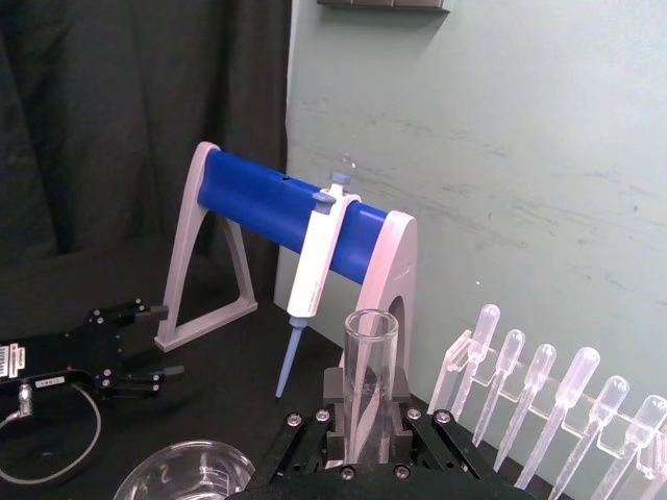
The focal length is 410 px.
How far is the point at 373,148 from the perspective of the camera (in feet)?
2.747

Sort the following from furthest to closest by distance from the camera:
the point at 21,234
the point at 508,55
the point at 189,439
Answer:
the point at 21,234
the point at 508,55
the point at 189,439

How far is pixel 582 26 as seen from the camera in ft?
1.814

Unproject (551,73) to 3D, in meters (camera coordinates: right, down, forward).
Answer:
(0.319, -0.258, 0.592)

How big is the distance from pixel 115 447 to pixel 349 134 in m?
0.683

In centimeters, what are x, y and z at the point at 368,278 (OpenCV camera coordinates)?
(3.1, 2.4, 36.2)

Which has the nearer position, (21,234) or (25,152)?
(25,152)

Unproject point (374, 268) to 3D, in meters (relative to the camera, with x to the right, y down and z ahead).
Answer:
(0.036, 0.015, 0.357)

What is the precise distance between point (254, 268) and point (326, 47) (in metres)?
0.580

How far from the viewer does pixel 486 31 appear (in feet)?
2.079

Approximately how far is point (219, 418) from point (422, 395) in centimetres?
59.9

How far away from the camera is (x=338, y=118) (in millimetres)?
874

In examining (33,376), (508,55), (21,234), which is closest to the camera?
(33,376)

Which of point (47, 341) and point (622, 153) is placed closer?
point (47, 341)

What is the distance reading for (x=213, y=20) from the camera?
768 mm

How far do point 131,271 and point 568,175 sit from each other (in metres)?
0.750

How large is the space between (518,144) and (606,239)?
19.4cm

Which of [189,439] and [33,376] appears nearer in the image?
[33,376]

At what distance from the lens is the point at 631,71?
53.2 centimetres

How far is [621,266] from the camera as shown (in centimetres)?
60.2

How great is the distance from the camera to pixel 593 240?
61.8 centimetres

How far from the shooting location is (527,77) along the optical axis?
61.4 centimetres

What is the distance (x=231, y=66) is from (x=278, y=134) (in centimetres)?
18.1
